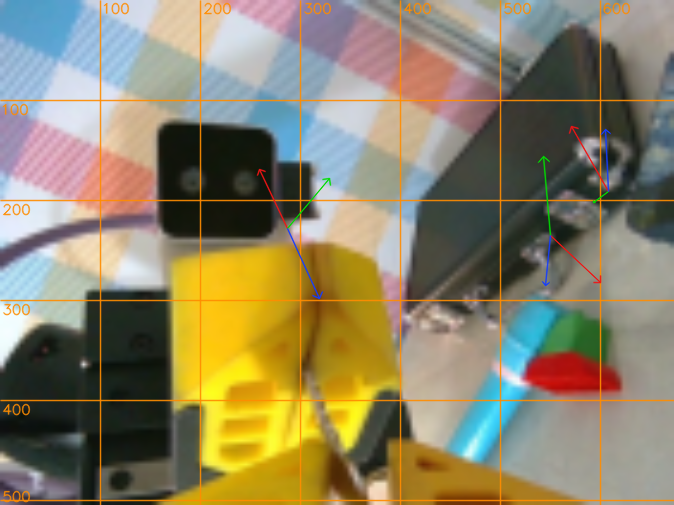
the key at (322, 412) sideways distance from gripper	Left by 0.007 m.
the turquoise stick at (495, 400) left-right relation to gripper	Right.
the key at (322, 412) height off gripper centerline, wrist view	Up by 0.007 m.
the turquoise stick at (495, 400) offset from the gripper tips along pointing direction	0.251 m.
